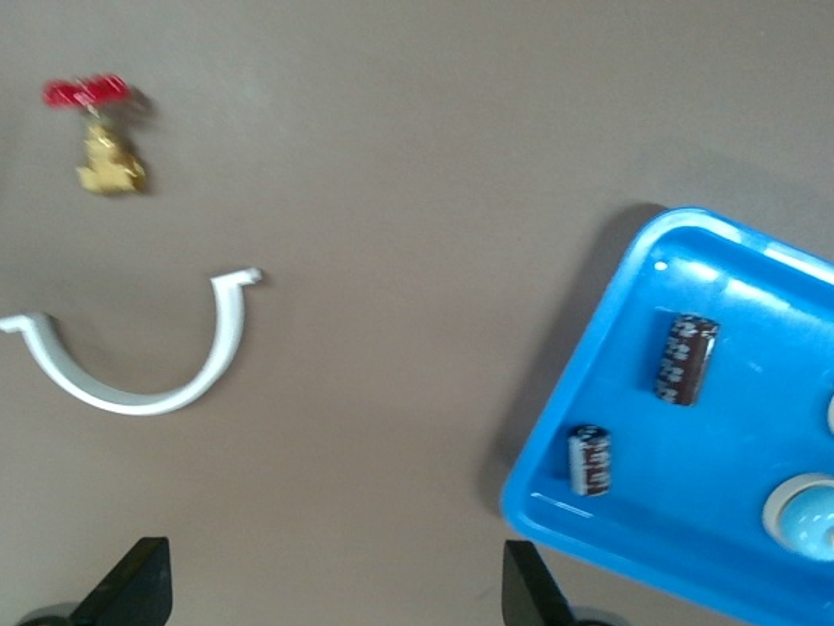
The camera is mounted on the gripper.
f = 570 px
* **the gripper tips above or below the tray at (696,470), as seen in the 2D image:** below
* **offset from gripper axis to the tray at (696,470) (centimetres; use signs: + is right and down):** [+26.6, +5.2]
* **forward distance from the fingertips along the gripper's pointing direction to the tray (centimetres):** 27.6
